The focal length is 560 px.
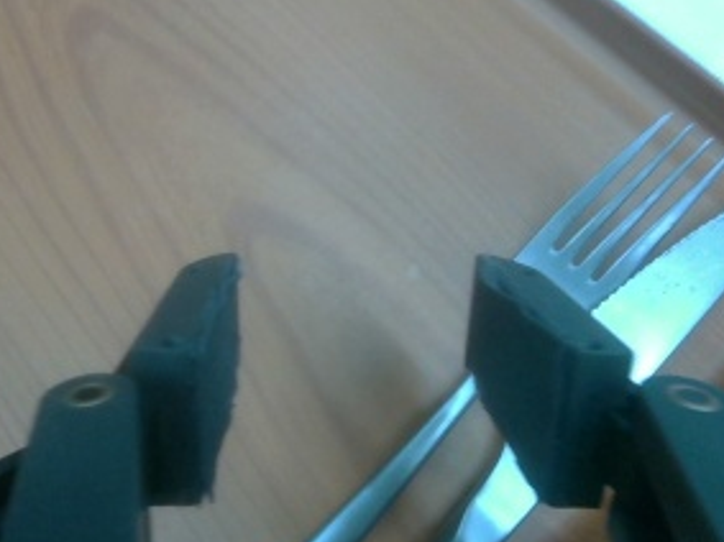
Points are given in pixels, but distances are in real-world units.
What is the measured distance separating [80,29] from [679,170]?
0.18 m

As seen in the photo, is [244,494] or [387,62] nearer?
[244,494]

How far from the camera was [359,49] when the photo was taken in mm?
170

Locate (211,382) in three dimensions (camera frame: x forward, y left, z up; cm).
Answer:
(7.5, 2.1, -1.5)

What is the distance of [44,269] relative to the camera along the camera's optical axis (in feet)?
0.47

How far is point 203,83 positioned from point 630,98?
0.415ft

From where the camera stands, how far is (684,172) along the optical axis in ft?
0.53

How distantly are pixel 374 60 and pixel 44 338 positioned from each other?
12.3 centimetres

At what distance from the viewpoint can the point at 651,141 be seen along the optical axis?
166 mm

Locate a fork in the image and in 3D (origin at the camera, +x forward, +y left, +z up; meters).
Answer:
[607, 203], at (0.157, -0.066, 0.018)

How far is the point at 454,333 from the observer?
0.474 feet

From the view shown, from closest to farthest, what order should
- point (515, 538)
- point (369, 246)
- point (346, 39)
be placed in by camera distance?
point (515, 538)
point (369, 246)
point (346, 39)

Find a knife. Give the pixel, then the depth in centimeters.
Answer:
(702,259), 14.6 centimeters

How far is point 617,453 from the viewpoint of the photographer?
74mm

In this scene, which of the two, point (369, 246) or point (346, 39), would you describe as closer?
point (369, 246)

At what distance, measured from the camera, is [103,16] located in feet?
0.55

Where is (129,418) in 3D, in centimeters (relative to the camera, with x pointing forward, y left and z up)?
(6.0, 2.6, -1.7)

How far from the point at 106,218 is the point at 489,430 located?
11.4 centimetres

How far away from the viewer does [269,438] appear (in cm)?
13.3
